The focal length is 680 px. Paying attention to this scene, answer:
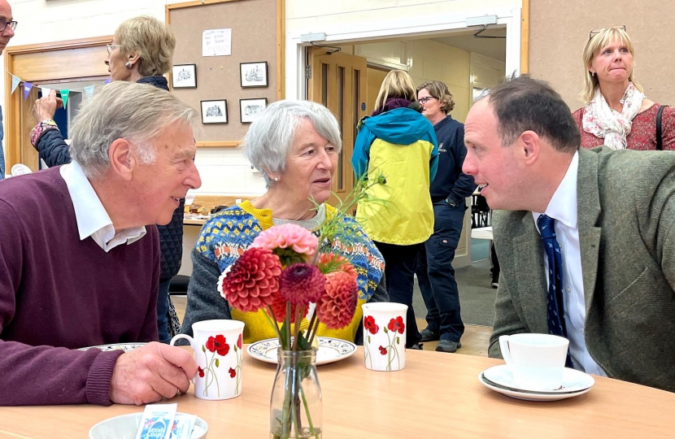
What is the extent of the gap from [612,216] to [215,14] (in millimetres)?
5008

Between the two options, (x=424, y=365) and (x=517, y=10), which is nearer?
(x=424, y=365)

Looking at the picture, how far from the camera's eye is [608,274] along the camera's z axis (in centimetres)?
158

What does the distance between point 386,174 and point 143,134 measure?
2.28 meters

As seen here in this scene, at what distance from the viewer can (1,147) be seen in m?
2.88

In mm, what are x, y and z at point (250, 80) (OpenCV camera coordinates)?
(-744, -1180, 5789)

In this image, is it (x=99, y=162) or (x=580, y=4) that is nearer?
(x=99, y=162)

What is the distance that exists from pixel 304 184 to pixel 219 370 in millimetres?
944

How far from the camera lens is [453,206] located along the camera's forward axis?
4309 millimetres

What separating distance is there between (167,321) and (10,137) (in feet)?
18.0

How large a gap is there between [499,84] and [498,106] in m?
0.09

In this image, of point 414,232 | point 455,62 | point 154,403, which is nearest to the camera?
point 154,403

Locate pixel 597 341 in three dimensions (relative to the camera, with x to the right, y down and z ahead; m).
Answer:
(0.61, 0.29, 1.61)

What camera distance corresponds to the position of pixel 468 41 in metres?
9.70

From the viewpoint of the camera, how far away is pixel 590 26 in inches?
177

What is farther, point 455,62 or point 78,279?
point 455,62

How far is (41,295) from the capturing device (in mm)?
1396

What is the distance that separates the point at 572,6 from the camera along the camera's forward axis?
4.54 m

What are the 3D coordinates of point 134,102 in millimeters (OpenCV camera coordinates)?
(-453, -260, 1518)

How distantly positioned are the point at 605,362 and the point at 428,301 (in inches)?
122

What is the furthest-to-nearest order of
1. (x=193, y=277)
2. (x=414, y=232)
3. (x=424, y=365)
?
(x=414, y=232), (x=193, y=277), (x=424, y=365)

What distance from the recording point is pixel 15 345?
1.19m

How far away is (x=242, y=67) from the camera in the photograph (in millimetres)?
5816
